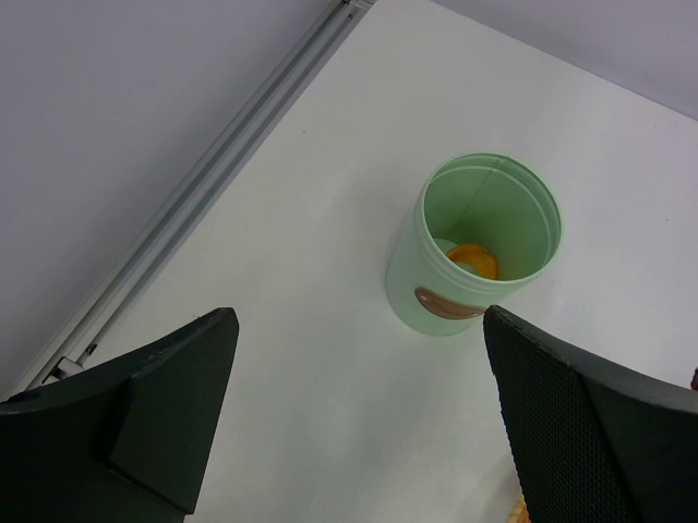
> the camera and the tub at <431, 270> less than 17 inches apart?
Yes
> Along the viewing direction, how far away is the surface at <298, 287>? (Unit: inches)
17 inches
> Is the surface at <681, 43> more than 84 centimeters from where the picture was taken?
No
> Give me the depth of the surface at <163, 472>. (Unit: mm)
97 millimeters
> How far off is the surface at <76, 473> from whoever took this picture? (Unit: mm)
69 millimeters
